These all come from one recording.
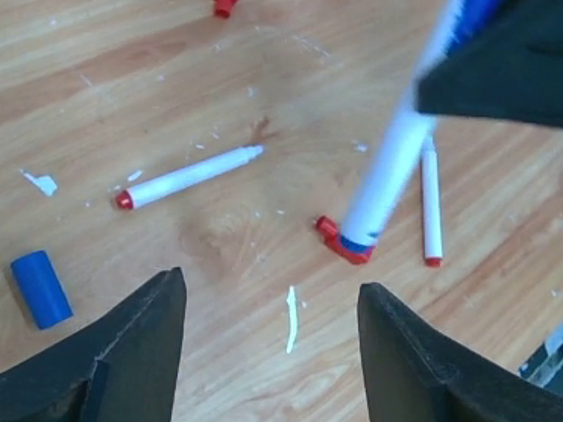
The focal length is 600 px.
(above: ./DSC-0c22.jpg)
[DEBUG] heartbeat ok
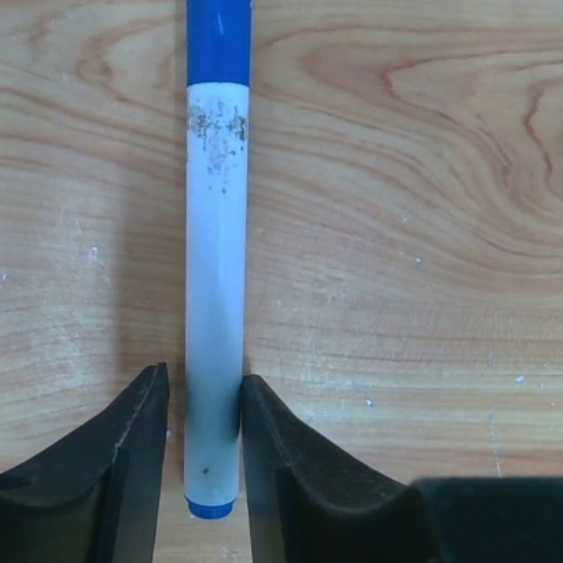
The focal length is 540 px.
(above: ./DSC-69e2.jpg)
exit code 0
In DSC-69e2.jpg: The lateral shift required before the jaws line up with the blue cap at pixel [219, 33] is 0.3 centimetres to the right.
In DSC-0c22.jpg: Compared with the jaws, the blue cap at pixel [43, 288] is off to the left.
